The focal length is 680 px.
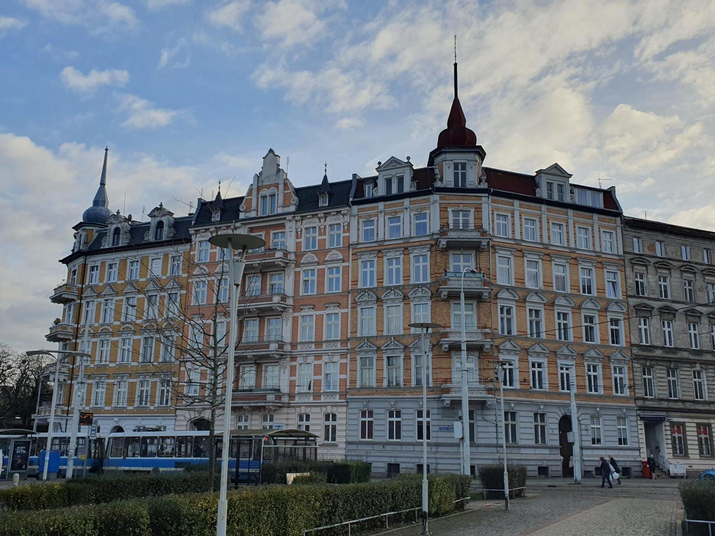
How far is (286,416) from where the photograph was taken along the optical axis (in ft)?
150

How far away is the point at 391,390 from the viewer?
142 feet

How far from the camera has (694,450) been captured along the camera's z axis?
45.6m

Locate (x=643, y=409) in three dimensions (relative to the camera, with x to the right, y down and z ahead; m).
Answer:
(18.81, 9.31, 44.91)

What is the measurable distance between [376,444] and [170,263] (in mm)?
22446

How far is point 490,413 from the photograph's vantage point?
41062 mm

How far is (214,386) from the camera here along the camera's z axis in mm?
20750

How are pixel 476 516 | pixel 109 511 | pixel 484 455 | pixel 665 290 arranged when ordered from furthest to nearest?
pixel 665 290 → pixel 484 455 → pixel 476 516 → pixel 109 511

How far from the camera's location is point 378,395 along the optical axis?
43562 mm

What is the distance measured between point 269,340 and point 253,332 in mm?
1616

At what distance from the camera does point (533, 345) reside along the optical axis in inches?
1704

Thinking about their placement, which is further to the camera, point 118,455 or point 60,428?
point 60,428

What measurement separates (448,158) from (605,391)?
59.8 ft

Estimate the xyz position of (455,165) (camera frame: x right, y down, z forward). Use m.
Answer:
(6.54, -6.82, 45.53)

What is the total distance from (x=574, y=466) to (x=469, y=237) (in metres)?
14.8

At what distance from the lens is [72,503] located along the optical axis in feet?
59.9

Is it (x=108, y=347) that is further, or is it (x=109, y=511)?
(x=108, y=347)

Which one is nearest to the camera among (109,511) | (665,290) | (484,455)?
(109,511)

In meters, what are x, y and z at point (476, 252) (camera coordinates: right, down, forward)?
(7.62, -0.97, 43.78)

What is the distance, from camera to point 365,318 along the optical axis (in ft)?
148

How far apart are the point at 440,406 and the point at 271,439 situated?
12.1m

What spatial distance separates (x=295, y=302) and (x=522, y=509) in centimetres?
2640

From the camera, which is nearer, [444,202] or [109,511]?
[109,511]
